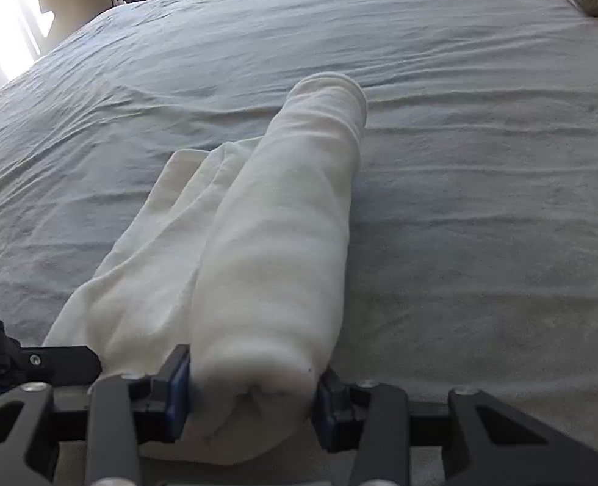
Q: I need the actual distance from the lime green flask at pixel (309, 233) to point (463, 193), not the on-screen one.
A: The camera can't see the lime green flask from here.
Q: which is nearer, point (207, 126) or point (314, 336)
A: Looks like point (314, 336).
